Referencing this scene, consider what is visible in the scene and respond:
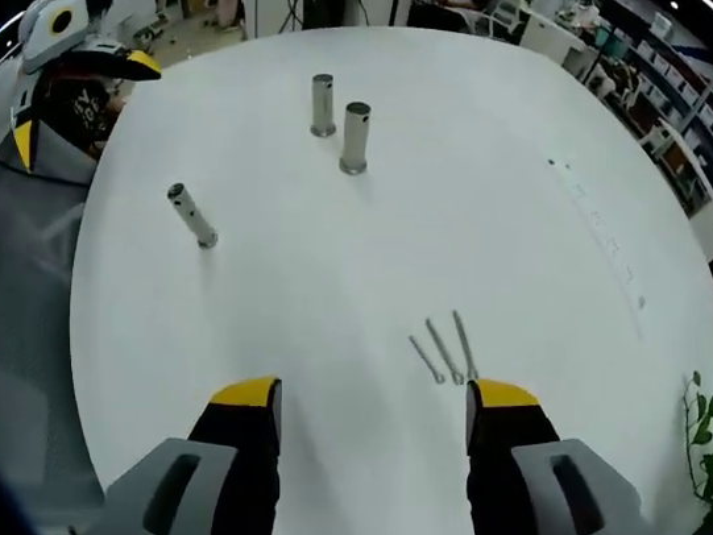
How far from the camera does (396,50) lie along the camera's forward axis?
0.385 metres

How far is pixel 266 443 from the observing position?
69mm

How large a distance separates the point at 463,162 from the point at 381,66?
0.229 m

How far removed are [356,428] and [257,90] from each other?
390 mm

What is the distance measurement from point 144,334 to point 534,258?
336 millimetres

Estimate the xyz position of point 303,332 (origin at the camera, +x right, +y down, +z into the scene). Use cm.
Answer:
(-3.5, 4.4, 18.1)

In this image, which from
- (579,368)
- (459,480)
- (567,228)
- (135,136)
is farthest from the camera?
(135,136)

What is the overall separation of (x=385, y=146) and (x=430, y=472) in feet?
0.929

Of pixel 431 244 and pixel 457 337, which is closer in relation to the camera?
pixel 457 337

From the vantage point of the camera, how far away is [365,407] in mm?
163

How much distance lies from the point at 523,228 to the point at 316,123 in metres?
0.228

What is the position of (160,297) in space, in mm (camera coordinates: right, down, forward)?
(-155, 24, 181)

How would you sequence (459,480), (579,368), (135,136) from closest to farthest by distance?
1. (459,480)
2. (579,368)
3. (135,136)

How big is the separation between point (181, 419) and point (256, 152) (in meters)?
0.245

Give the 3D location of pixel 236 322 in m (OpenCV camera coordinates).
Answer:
(-0.083, 0.038, 0.180)

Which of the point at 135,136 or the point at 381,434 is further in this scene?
the point at 135,136

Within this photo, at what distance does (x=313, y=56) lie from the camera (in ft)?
1.167

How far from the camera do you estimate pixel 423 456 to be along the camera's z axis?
15.0 centimetres

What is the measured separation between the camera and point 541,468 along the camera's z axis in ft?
0.142

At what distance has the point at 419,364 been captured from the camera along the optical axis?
0.177 metres

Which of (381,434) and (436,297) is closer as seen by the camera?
(381,434)

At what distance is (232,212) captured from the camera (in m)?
0.217

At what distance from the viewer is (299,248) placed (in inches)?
8.16
